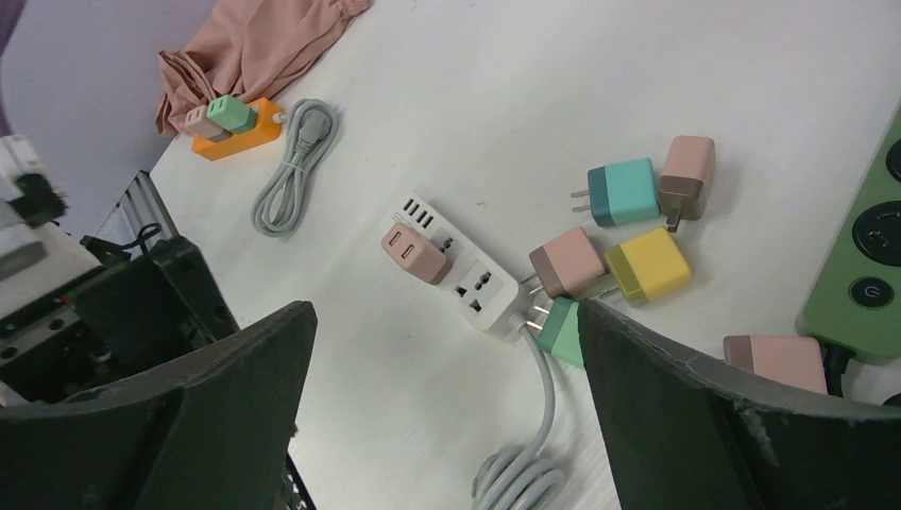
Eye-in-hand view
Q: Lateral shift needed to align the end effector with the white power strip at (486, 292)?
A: The arm's lateral step to align the jaws with the white power strip at (486, 292) is 3.1 centimetres to the right.
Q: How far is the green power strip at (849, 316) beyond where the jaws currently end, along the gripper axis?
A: Along the tool axis, the green power strip at (849, 316) sits beyond the tool tip by 4.7 centimetres.
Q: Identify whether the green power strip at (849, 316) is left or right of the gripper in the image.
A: Relative to the gripper, the green power strip at (849, 316) is on the right.
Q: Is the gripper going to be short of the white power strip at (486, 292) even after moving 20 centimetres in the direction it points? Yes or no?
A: no
